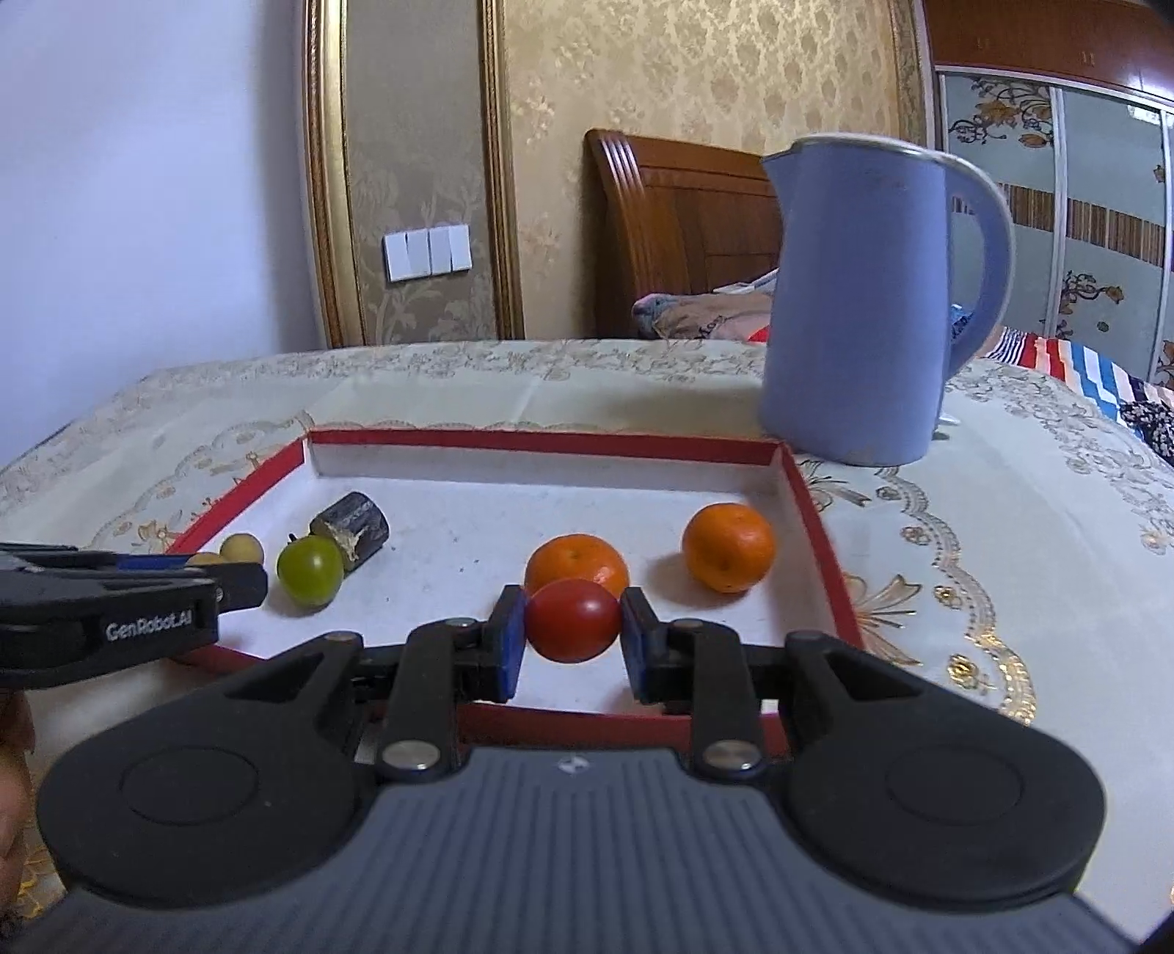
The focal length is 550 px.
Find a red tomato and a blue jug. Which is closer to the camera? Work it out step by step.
Red tomato: pixel (572, 617), depth: about 13.1 cm
Blue jug: pixel (862, 356), depth: about 33.4 cm
Depths: 13.1 < 33.4
Closer to the camera: red tomato
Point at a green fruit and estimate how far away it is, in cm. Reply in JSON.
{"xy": [312, 561], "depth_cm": 23.7}
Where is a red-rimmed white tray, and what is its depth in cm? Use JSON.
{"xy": [470, 501], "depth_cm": 32.8}
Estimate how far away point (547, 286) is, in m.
1.204
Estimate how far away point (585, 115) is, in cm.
110.9
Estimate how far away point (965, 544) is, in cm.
25.9
